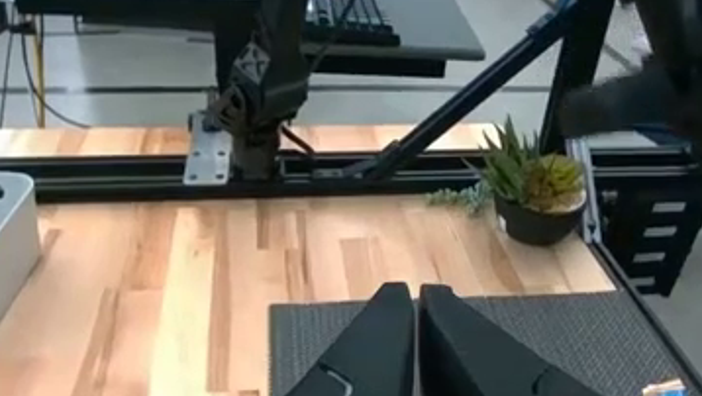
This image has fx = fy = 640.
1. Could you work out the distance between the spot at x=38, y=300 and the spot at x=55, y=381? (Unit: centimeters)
About 10.3 cm.
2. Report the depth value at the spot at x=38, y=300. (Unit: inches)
About 22.9 in.
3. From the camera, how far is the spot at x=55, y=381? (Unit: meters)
About 0.509 m.
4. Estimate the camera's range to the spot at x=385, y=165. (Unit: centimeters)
About 74.9 cm.
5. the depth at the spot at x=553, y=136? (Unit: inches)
About 29.3 in.
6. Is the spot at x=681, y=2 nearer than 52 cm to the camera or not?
Yes.
